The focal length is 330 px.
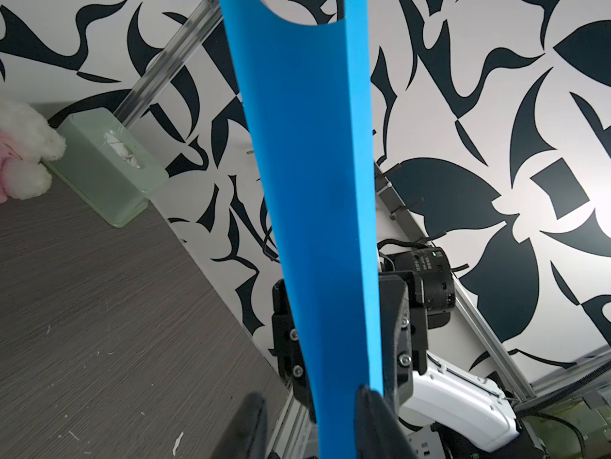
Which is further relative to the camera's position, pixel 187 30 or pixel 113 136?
pixel 187 30

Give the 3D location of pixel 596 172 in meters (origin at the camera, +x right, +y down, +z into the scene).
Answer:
(0.535, -0.099, 0.594)

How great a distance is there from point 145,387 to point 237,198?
414 millimetres

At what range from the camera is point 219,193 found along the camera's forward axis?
2.602 feet

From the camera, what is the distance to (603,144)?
1.908 feet

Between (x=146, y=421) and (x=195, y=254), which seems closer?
(x=146, y=421)

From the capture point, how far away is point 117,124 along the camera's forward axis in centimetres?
66.8

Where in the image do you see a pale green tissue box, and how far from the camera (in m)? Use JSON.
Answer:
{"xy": [105, 168], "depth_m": 0.601}

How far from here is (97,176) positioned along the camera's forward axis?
1.990ft

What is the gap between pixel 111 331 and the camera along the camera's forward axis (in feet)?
1.743

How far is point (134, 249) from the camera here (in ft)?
2.156

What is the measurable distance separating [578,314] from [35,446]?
2.989 ft

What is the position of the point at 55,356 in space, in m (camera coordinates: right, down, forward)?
(-0.347, 0.164, 0.451)

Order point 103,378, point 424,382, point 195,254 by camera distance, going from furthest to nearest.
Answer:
1. point 195,254
2. point 103,378
3. point 424,382

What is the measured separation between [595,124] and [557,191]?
0.122m

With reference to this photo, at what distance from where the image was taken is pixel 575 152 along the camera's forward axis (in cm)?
59.5

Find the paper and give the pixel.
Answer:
(312, 172)

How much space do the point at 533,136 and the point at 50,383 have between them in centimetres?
86.1

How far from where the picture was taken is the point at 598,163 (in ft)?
1.935
